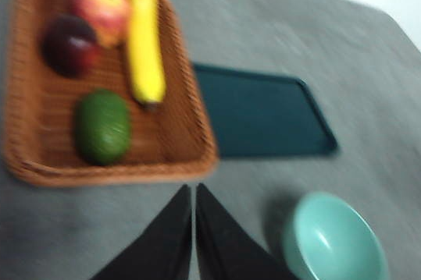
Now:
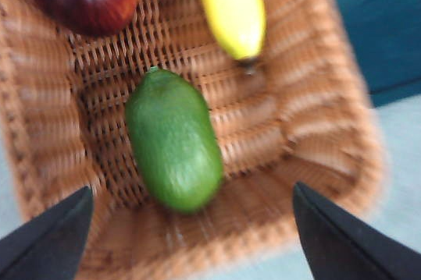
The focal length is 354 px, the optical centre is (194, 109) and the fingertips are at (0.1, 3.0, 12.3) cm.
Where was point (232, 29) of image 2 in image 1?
[147, 85]
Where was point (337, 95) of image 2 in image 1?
[196, 119]
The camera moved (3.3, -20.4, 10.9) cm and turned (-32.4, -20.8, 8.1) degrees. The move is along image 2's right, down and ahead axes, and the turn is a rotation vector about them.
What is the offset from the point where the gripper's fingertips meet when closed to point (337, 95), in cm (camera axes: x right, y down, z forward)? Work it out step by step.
Match in image 1: (196, 119)
Lens distortion: small
Without the rotation = (196, 119) rotated by (32.4, 20.8, -8.1) degrees = (331, -124)
Disparity in y = -124 - 95 = -219 px
Pixels from centre = -124 - 109 = -233 px
Depth = (focal length * move down - pixels from centre * move ahead) / disparity = (354 * (-20.4) - (-233) * 10.9) / (-219) = (-7221.6 - (-2539.7)) / (-219) = -4681.9 / (-219) = 21.4 cm
Right of the camera = (x - centre x) * depth / focal length = (337 - 194) * 21.4 / 354 = 8.6 cm
Down from the camera = (y - centre y) * depth / focal length = (95 - 109) * 21.4 / 354 = -0.8 cm
Offset = (right, down, depth) - fingertips = (8.6, -0.8, 21.4) - (0.1, 3.0, 12.3) = (8.5, -3.8, 9.1) cm
Between the fingers? no
